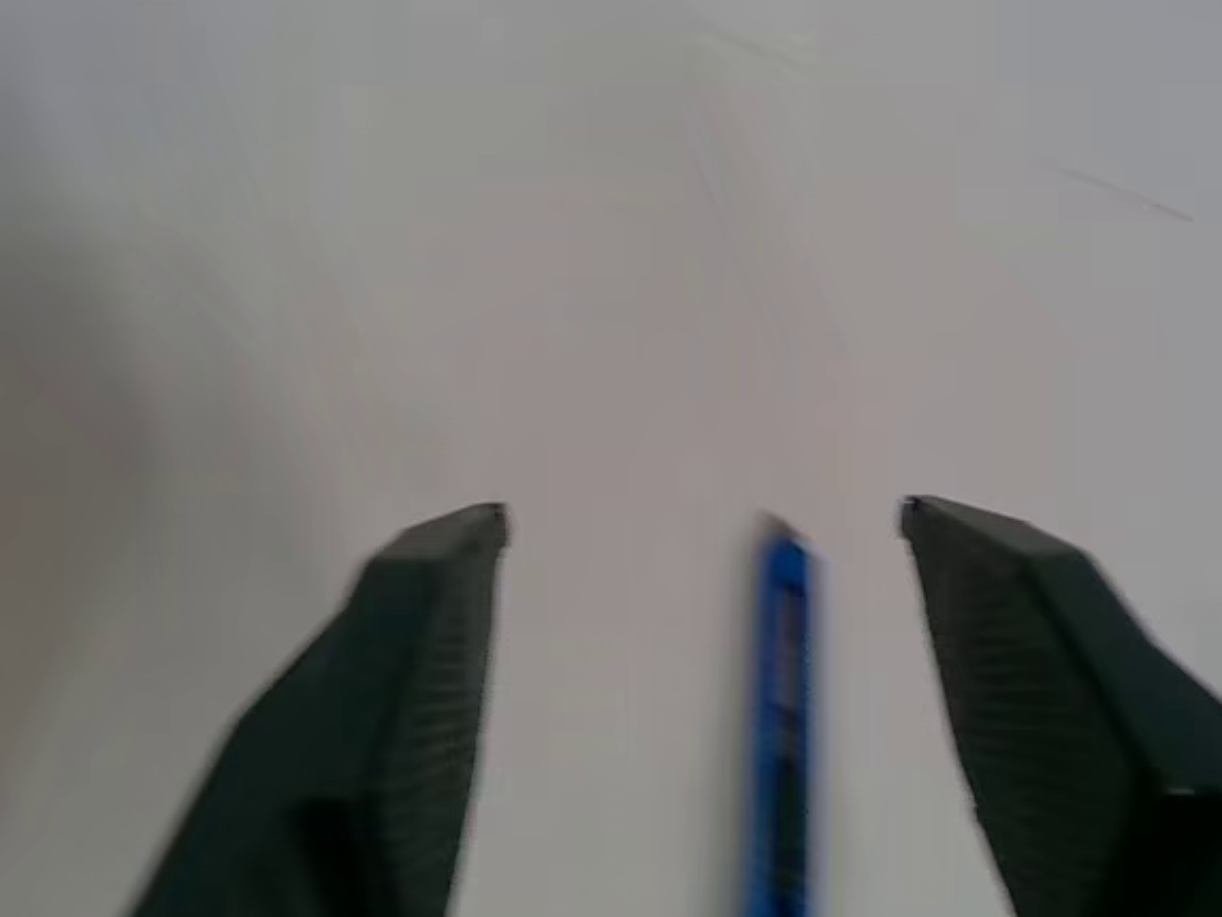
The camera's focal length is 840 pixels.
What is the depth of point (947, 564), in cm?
9.0
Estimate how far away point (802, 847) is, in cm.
17.1
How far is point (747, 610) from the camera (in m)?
0.202
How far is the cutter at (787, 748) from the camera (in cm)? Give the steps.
True size ≈ 1.4 cm
Edges: (751, 748), (813, 749)
Size in pixels = √((813 - 751)² + (749 - 748)²) = 62 px
Depth = focal length · true size / size in pixels = 840 · 1.4 / 62 = 19.0 cm
